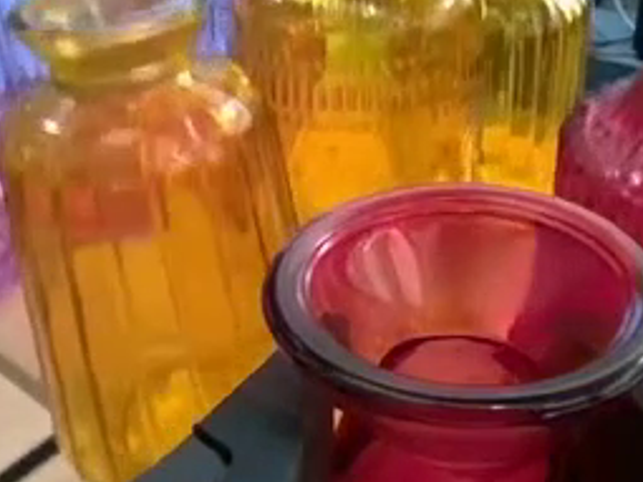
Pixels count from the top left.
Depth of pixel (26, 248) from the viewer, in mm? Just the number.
164
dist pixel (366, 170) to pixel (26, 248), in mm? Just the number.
77
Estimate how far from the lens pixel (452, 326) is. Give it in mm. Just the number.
110
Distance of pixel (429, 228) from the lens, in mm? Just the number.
106
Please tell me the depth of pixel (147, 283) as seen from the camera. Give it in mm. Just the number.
156
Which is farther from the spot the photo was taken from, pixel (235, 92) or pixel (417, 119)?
pixel (417, 119)
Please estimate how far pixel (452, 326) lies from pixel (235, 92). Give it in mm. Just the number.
77
